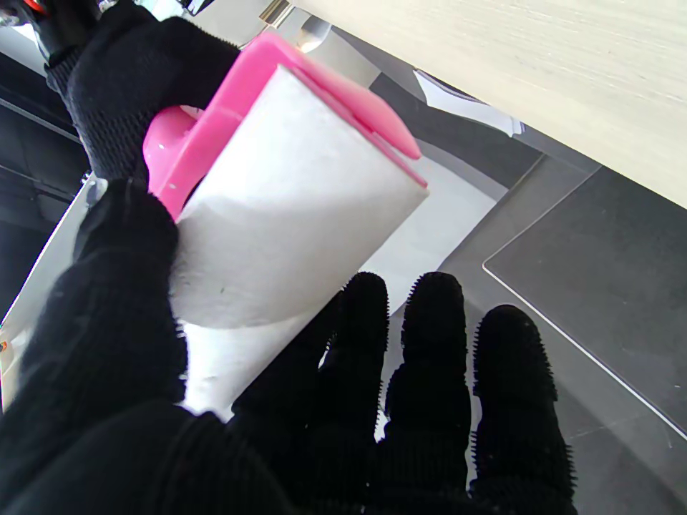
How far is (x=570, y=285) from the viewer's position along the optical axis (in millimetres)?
461

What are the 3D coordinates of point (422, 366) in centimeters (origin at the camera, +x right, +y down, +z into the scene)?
(2.3, 3.2, 11.7)

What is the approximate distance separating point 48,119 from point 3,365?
5.235m

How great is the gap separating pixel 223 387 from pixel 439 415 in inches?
2.39

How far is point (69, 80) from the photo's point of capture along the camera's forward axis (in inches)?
5.81

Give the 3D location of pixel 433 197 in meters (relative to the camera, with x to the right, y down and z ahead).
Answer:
(0.129, -0.087, 0.591)

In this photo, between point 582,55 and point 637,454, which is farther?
point 637,454

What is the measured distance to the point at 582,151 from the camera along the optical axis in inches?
16.54

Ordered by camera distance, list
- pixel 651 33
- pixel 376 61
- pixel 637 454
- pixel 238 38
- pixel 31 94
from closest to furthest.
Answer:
1. pixel 651 33
2. pixel 637 454
3. pixel 376 61
4. pixel 238 38
5. pixel 31 94

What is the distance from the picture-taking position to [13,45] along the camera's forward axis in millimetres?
4441

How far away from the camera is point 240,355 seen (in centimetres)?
10.5

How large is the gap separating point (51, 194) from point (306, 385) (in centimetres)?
547.1

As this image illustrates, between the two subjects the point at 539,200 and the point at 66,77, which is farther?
the point at 539,200

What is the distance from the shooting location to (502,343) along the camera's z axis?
4.46 inches

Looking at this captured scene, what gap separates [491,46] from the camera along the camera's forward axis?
1.244 feet

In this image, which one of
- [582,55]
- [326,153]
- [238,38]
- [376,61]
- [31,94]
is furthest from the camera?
[31,94]

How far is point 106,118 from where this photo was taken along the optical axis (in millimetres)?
146

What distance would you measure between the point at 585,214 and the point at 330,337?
46.2 cm

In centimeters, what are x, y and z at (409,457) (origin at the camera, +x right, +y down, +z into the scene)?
(1.6, 5.0, 9.9)

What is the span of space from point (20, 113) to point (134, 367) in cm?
633.7

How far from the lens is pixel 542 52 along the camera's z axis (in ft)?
1.101

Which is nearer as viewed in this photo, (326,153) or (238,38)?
(326,153)

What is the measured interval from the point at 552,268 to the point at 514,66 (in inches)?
8.95
